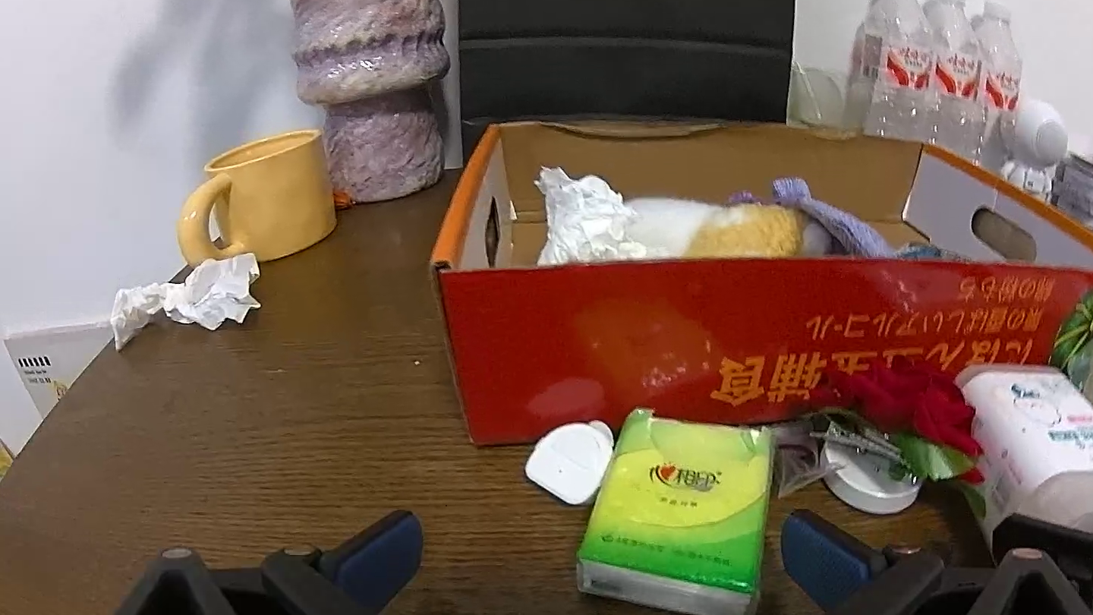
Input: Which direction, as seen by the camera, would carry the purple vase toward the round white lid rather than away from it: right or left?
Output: Right
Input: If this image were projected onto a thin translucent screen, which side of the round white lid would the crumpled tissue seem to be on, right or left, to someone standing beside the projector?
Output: Left
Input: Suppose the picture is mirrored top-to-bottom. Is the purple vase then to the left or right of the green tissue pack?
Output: Left
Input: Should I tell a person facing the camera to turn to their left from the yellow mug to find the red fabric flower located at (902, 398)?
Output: Yes
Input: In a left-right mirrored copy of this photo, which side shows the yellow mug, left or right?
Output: Right
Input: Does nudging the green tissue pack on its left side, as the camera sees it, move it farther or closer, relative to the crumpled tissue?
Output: Farther
